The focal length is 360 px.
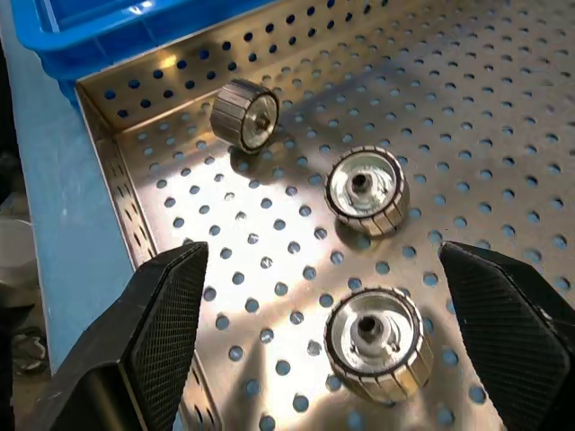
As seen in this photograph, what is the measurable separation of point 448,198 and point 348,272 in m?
0.063

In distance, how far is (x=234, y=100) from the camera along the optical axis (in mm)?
174

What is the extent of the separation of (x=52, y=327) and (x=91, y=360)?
11.7cm

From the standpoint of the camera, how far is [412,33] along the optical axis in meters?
0.240

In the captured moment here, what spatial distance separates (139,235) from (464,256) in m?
0.134

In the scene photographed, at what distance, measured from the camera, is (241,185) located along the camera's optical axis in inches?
7.50

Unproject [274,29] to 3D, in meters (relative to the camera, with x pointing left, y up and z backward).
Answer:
(0.006, 0.118, -0.220)

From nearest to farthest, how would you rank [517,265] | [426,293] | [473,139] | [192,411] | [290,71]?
[517,265] < [192,411] < [426,293] < [473,139] < [290,71]

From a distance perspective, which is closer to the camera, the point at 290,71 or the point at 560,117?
the point at 560,117

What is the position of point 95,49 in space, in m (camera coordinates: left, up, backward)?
(0.098, 0.087, -0.181)

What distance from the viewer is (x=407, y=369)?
11.7 cm

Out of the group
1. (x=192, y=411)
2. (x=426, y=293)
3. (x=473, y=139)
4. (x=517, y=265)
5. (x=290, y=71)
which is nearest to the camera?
(x=517, y=265)

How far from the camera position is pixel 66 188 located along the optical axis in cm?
19.0

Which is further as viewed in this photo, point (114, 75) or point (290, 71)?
point (290, 71)

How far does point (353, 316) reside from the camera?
13.2cm

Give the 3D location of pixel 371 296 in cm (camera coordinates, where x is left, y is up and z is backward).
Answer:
(-3.3, -3.1, -13.5)

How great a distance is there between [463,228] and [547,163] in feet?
0.200

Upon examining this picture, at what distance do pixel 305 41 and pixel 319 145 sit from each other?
8.6 cm

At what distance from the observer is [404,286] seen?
0.504 ft

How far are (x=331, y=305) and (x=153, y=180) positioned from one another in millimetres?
118

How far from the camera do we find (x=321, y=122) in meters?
0.207

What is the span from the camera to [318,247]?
168 millimetres
